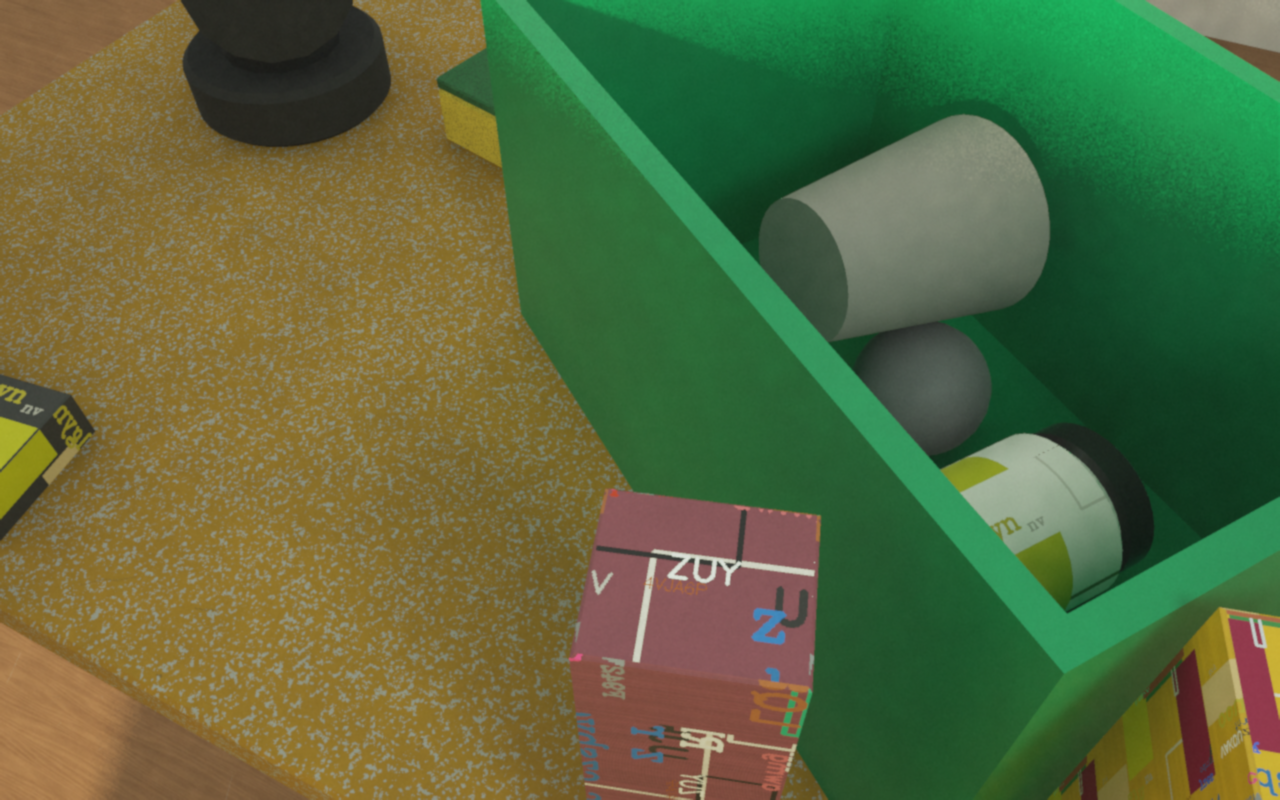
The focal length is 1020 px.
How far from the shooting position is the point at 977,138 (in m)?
0.384

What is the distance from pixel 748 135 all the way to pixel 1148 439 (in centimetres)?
21.7

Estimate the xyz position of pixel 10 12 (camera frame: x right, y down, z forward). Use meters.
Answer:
(-1.529, -0.941, 2.470)

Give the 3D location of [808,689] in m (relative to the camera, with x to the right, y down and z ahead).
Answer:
(0.030, 0.052, 0.181)

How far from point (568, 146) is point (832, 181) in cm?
10.2

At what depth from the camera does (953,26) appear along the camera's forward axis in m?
0.430

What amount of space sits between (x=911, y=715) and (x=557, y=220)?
0.218m

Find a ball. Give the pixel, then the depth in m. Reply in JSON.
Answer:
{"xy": [928, 382], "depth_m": 0.395}

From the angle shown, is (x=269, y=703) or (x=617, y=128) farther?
(x=269, y=703)

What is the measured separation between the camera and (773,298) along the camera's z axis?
26.0 cm

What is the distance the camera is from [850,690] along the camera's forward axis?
0.961 ft

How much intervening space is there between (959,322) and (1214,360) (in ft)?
0.428

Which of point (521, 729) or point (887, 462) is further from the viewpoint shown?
point (521, 729)

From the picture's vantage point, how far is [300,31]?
0.541m

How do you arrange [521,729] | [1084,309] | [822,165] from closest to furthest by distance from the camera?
[521,729]
[1084,309]
[822,165]

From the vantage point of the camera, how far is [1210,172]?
34.5cm

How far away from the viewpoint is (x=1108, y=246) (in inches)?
15.63

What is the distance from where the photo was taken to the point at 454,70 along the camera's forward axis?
0.559 m
